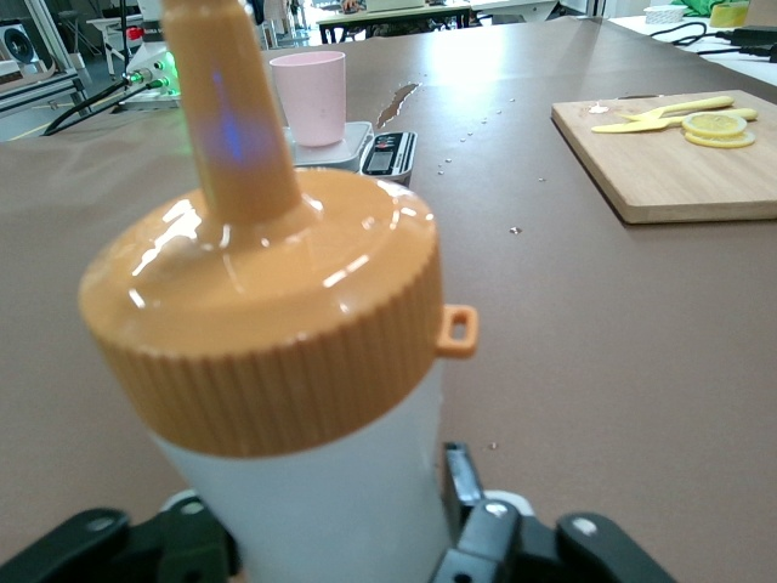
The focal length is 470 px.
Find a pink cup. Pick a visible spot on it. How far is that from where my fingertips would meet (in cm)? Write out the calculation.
Where the fingertips would meet: at (360, 464), depth ≈ 16.4 cm
Pink cup: at (308, 78), depth ≈ 45.5 cm
Ahead = object depth − fingertip depth = 45.5 − 16.4 = 29.1 cm
Right of the fingertips ≈ -6.9 cm
Down from the fingertips ≈ -26.9 cm
Distance = √(ahead² + right² + down²) = √(29.1² + (-6.9)² + (-26.9)²) = 40.2 cm
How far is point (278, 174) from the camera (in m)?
0.07
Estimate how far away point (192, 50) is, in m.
0.06
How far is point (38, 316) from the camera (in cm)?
35.2
